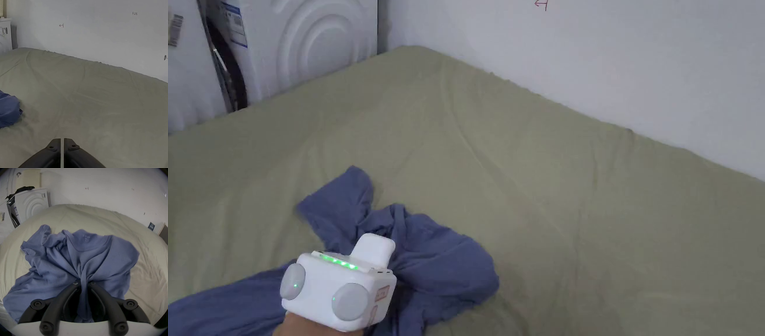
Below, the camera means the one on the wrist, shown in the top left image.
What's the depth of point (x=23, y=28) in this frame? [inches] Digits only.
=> 47.8
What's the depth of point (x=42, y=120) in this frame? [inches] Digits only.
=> 14.7
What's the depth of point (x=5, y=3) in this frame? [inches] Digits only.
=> 44.1
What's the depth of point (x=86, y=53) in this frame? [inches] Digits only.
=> 44.5
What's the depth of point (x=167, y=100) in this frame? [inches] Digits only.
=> 24.4
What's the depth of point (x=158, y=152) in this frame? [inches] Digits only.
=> 12.5
